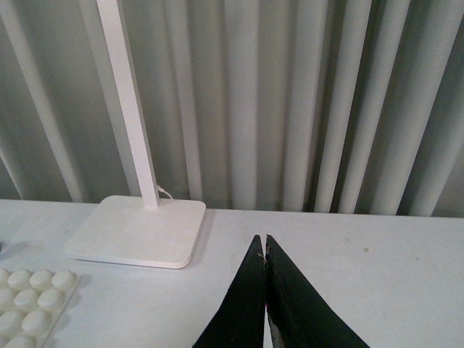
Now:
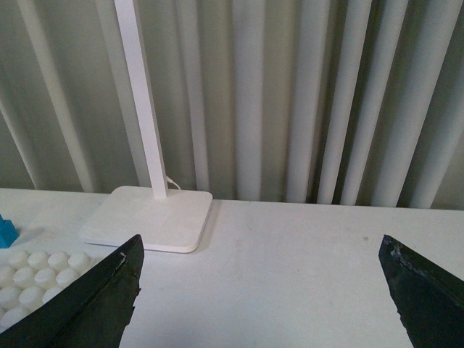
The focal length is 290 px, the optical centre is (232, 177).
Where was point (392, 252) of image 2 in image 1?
on the gripper
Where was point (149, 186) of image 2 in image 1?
[139, 196]
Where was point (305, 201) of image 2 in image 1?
[302, 209]
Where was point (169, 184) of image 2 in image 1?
[160, 193]
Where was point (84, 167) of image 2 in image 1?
[71, 175]
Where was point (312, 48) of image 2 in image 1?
[308, 51]
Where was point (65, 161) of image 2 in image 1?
[52, 169]
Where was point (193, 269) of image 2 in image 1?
[185, 286]
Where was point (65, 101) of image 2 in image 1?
[49, 107]
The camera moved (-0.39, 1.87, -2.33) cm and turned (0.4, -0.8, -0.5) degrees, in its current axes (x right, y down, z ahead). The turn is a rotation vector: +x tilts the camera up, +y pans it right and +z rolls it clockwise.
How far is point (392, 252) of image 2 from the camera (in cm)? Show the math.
Same point in image 1: it moves with the camera, so can't triangulate
Depth: about 9.2 cm
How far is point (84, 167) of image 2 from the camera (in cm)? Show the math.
Same point in image 1: (71, 175)
Lens distortion: small
Corrected for the turn = (71, 175) rotated by (-0.4, 0.8, 0.5) degrees = (76, 176)
Shift in y = 176 - 167 = 9 px, too small to triangulate
Depth: about 59.8 cm
